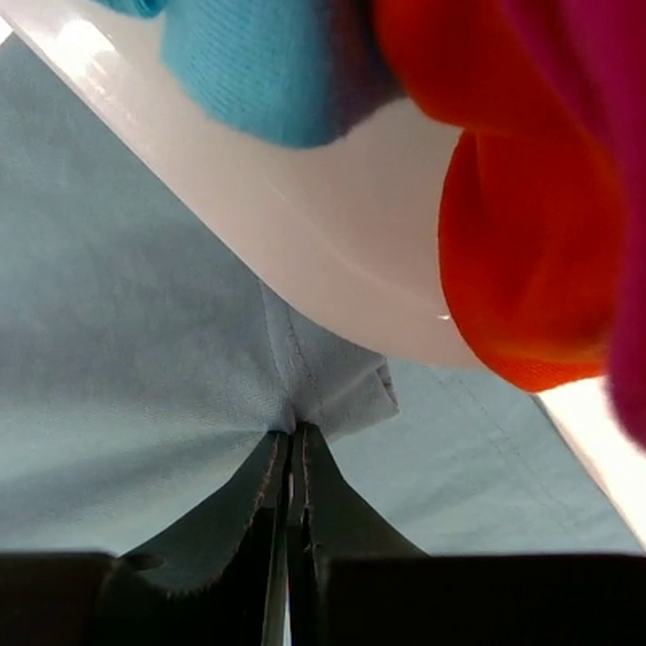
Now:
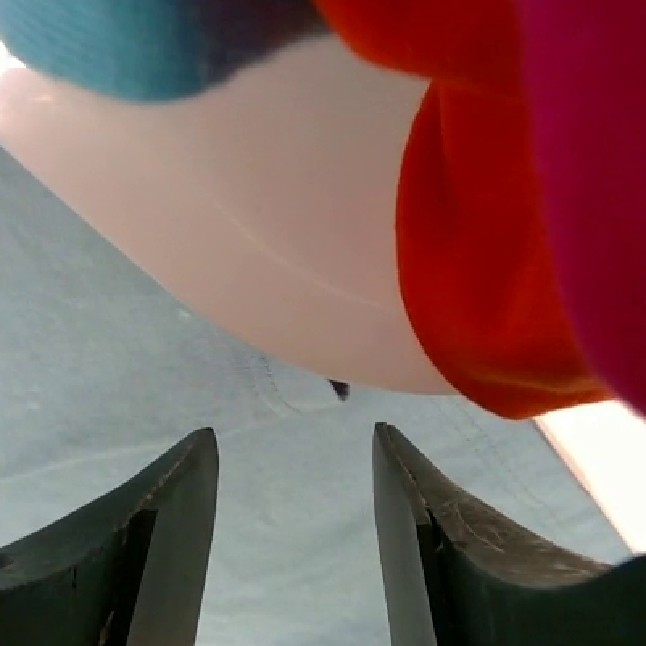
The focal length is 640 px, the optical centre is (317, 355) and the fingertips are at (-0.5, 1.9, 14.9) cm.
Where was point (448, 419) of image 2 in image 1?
[473, 422]
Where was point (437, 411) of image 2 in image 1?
[462, 414]
